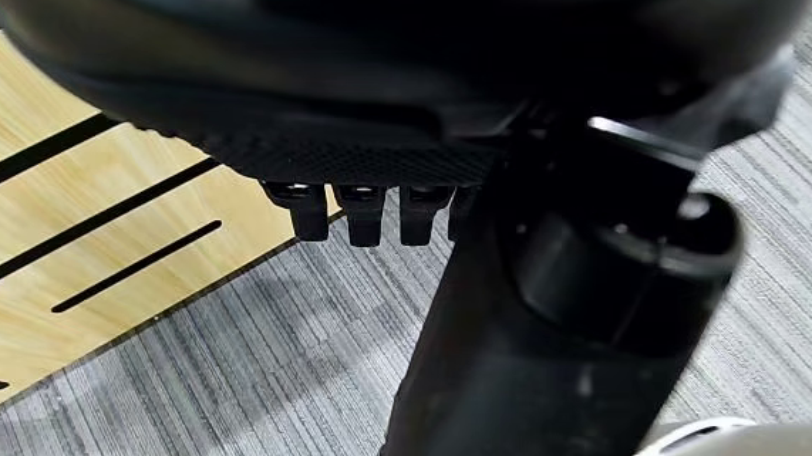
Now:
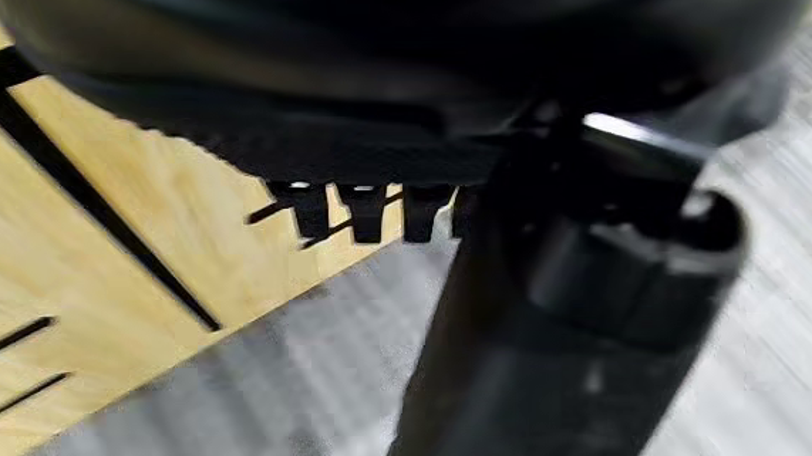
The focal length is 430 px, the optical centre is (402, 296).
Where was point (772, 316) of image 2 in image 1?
[804, 219]
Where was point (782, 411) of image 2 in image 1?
[811, 299]
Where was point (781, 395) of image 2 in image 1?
[810, 286]
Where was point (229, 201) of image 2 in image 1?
hidden
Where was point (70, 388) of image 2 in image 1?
[207, 247]
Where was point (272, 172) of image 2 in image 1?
on the gripper
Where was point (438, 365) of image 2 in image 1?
on the gripper
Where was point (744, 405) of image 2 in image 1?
[776, 294]
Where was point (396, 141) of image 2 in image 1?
on the gripper
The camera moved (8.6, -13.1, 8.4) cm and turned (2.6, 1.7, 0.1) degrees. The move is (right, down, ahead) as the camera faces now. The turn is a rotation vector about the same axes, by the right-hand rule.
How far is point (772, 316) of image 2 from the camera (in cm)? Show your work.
Match in image 1: (804, 219)
Lens distortion: small
Without the rotation = (804, 219) rotated by (-2.6, -1.7, -0.1) degrees = (778, 240)
Parallax in y = 240 - 316 = -76 px
Pixels from centre = 240 - 296 = -56 px
Depth = (focal length · move down - pixels from centre · move ahead) / parallax = (430 · (-13.1) - (-56) · 8.4) / (-76) = (-5633 - (-470.4)) / (-76) = -5162.6 / (-76) = 67.9 cm
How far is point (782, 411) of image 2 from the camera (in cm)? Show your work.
Match in image 1: (811, 299)
Lens distortion: small
Without the rotation = (811, 299) rotated by (-2.6, -1.7, -0.1) degrees = (788, 318)
Parallax in y = 318 - 411 = -93 px
Pixels from centre = 318 - 296 = 22 px
Depth = (focal length · move down - pixels from centre · move ahead) / parallax = (430 · (-13.1) - 22 · 8.4) / (-93) = (-5633 - 184.8) / (-93) = -5817.8 / (-93) = 62.6 cm
